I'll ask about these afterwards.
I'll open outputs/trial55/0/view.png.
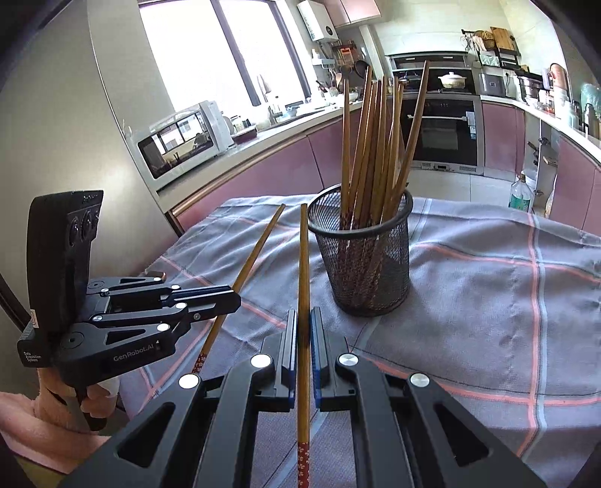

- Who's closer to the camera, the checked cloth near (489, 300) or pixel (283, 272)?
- The checked cloth near (489, 300).
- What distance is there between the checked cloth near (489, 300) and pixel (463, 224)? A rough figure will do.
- Approx. 115 mm.
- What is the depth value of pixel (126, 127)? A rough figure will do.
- Approx. 705 mm.
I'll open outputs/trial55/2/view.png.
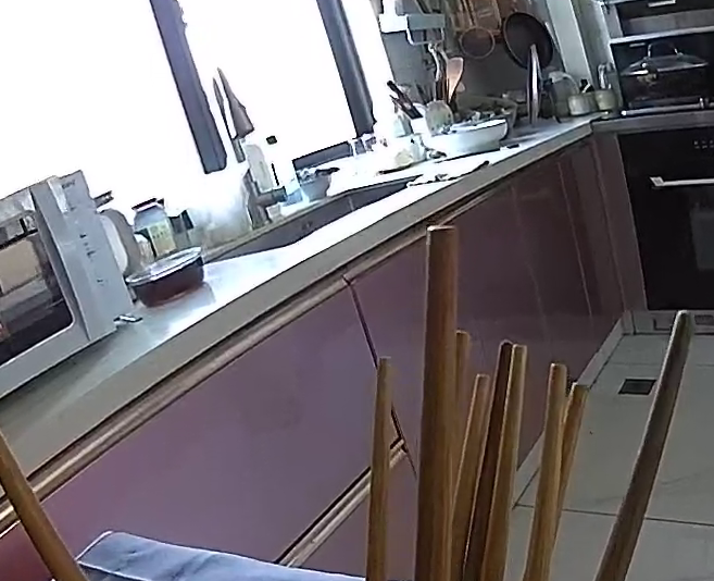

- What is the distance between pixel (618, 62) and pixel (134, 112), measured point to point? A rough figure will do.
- Approx. 1730 mm.
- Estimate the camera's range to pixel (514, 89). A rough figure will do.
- Approx. 2525 mm.
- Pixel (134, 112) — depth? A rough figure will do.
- Approx. 1616 mm.
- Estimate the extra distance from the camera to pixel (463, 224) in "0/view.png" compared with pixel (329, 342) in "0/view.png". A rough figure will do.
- Approx. 149 mm.
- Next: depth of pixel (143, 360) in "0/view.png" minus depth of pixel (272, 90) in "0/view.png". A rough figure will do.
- Approx. -1107 mm.
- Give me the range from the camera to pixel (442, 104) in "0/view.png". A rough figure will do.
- Approx. 1480 mm.
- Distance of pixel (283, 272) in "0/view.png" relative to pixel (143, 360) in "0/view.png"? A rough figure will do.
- Approx. 207 mm.
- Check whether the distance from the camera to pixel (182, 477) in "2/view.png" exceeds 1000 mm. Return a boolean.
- False
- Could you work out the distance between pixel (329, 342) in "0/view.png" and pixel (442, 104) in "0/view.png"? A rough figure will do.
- Approx. 2268 mm.
